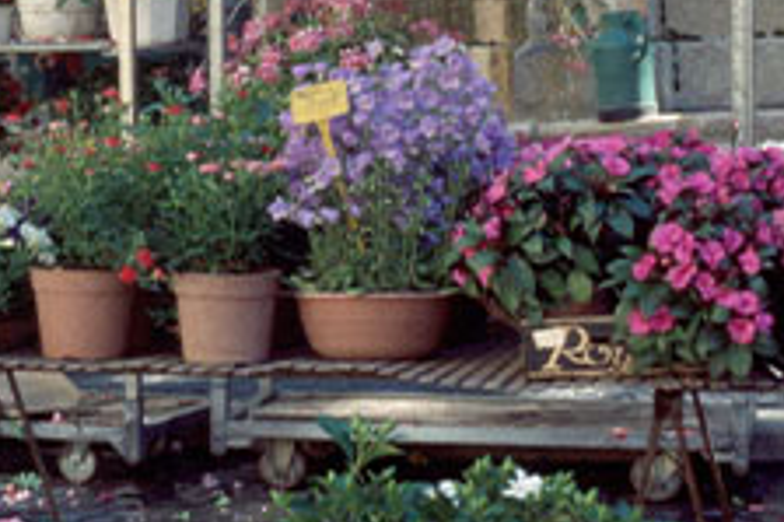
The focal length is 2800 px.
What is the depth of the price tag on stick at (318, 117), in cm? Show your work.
Opposite edges: (331, 79), (331, 157)
Physical span ≈ 15.1 cm
Span in the image = 157 - 79 = 78 px
Depth = focal length · physical span / span in the image = 2800 · 15.1 / 78 = 542.1 cm
